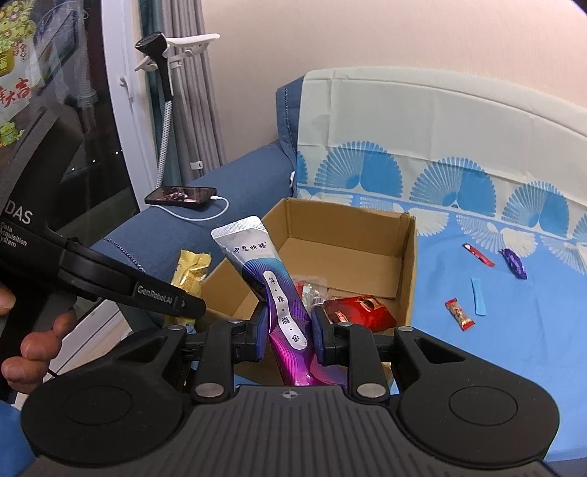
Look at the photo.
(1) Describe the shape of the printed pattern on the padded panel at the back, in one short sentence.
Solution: The printed pattern is made of fan-like, scalloped shell shapes.
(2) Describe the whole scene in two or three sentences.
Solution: Black gripper jaws in the foreground hold a shiny, crinkled wrapper in front of an open cardboard box that has a red packet inside. Behind it is a blue surface with a few small wrapped items scattered on it and a white and blue padded panel at the back. On the left, a hand holds a black device, with a phone on a blue padded ledge and a curtain behind it.
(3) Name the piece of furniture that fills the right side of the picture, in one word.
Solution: Bed
(4) From where this photo was taken, how far away is point [277, 437], in cm? No need to be exact.
Solution: 4cm
